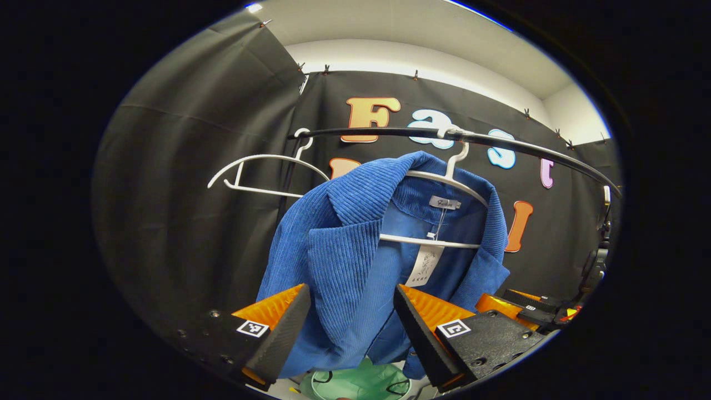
Along the camera's viewing axis, the spot at <440, 273> is 25.2 centimeters out.
Taking depth into account, the spot at <375, 193> and the blue corduroy jacket at <344, 250> are 6.4 centimeters apart.
From the viewpoint of this photo, the black rail at <500, 142> is 16.6 centimeters away.
The estimated depth of the spot at <338, 145> from the camera is 83.7 centimeters.
In this image, the depth of the blue corduroy jacket at <344, 250> is roughly 15.0 centimeters.
In this image, the depth of the spot at <375, 193> is roughly 15.5 centimeters.
From the viewpoint, the spot at <256, 148> is farther than the spot at <442, 323> by approximately 65.3 centimeters.
Relative to the camera, the spot at <461, 270> sits at a depth of 23.1 centimeters.
